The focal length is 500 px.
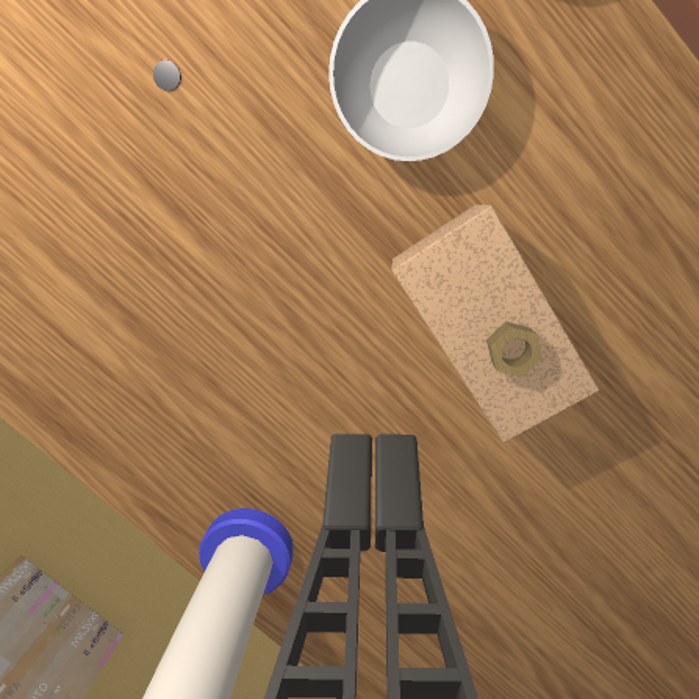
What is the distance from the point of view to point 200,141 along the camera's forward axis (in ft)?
1.307

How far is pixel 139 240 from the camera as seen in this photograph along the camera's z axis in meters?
0.427

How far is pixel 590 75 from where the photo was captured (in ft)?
1.172

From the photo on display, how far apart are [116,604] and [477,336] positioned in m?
1.694

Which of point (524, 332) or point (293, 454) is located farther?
point (293, 454)

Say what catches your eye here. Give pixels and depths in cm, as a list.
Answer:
- box [476, 304]: 34.4 cm
- bowl [412, 69]: 36.5 cm
- nut [519, 362]: 34.3 cm
- coin [166, 75]: 38.5 cm

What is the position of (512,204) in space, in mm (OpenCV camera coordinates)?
(131, -117, 389)

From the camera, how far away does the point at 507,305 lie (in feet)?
1.122

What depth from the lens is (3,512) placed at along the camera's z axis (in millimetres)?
1534

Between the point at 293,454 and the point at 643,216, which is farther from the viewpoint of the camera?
the point at 293,454

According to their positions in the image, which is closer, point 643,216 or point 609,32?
point 609,32

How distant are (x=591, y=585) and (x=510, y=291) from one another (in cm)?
33.6

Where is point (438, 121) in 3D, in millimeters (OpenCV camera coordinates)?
(68, -174, 370)

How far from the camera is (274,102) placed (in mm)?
384

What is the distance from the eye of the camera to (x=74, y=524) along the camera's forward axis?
152.4 cm

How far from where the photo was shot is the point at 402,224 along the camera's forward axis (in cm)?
40.2

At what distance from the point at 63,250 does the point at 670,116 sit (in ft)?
1.647

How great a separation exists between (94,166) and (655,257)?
0.464 meters
